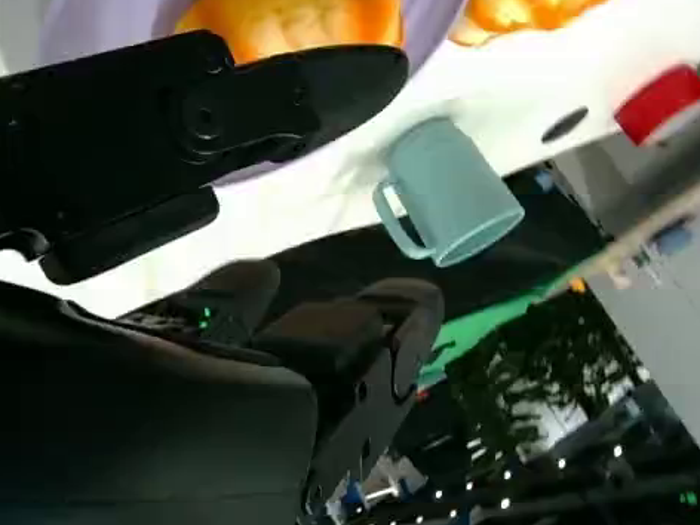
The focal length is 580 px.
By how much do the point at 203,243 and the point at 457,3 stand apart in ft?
0.830

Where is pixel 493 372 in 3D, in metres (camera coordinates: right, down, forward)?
(0.983, 0.762, 4.067)

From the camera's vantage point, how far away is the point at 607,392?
3861 mm

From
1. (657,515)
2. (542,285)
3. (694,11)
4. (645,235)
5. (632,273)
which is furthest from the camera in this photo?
(657,515)

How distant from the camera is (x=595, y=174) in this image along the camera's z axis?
202.8cm

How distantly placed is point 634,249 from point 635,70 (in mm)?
1630

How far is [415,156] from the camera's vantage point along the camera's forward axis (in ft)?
1.443

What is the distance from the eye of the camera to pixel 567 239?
1077 millimetres

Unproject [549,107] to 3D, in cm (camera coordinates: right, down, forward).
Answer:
(18.8, -14.7, 55.2)

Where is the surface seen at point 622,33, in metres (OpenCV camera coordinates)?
(0.225, -0.190, 0.481)

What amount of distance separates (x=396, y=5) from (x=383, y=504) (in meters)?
5.034

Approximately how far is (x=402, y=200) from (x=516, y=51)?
0.136m

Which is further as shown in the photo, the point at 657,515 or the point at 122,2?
the point at 657,515

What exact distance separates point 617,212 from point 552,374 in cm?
217.6

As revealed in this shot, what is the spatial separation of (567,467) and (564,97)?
4.266m

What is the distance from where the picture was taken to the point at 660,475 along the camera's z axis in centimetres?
397.7

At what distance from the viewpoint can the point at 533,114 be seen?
21.74 inches

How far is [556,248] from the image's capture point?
106.0 centimetres

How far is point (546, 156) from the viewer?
0.700m

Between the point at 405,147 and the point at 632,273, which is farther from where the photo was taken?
the point at 632,273

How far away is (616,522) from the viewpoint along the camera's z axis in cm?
402.1

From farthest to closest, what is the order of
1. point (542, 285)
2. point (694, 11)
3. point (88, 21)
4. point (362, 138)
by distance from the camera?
1. point (542, 285)
2. point (694, 11)
3. point (362, 138)
4. point (88, 21)

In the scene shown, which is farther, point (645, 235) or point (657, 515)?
point (657, 515)
